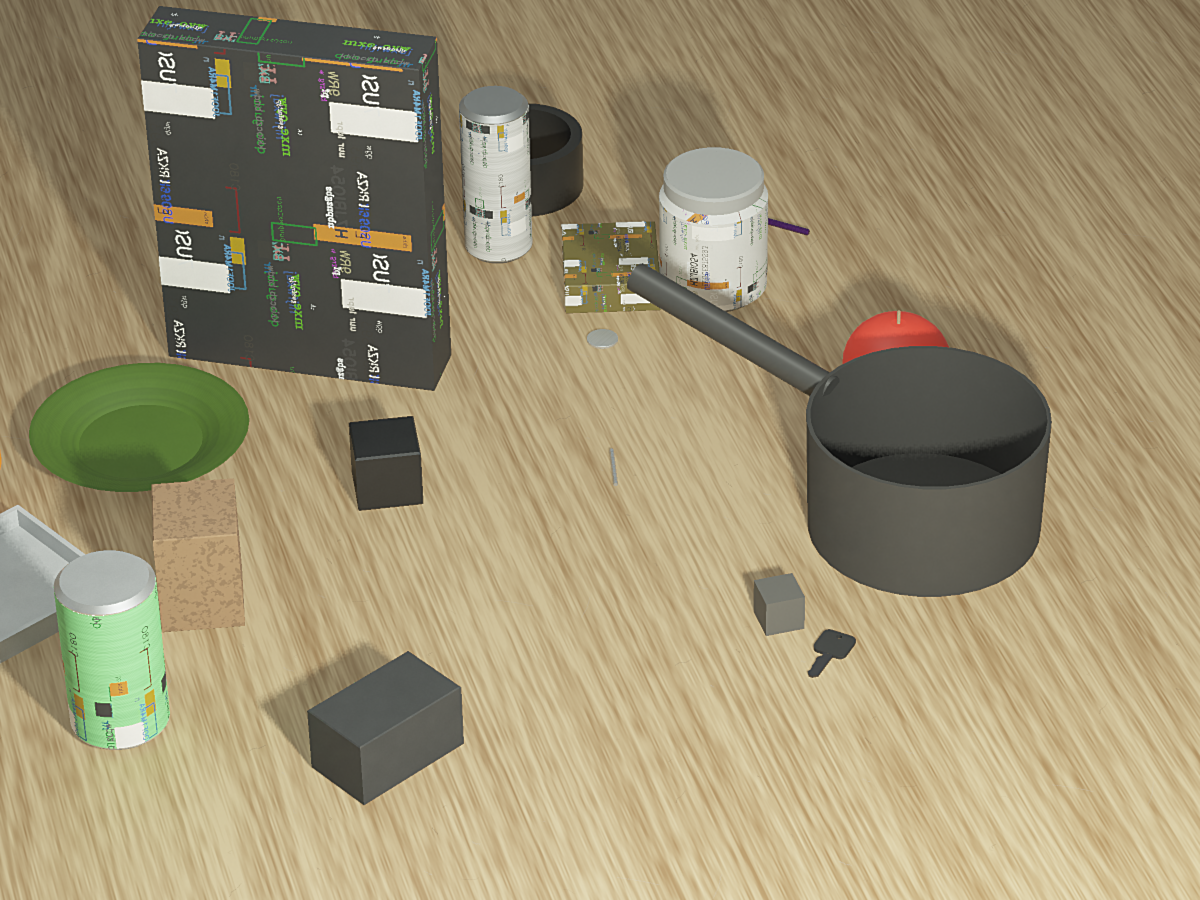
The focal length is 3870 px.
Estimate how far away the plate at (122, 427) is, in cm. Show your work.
Actual span ≈ 15.8 cm
Endpoints: (30, 427), (247, 427)
Span in the image = 247 - 30 = 217 px
Distance = focal length · actual span / span in the image = 3870 · 15.8 / 217 = 281.8 cm
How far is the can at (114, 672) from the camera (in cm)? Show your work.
Actual span ≈ 13.4 cm
Endpoints: (101, 551), (123, 749)
Span in the image = √((123 - 101)² + (749 - 551)²) = 199 px
Distance = focal length · actual span / span in the image = 3870 · 13.4 / 199 = 260.6 cm
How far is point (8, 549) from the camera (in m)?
2.730
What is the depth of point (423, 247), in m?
2.806
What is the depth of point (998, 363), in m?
2.735
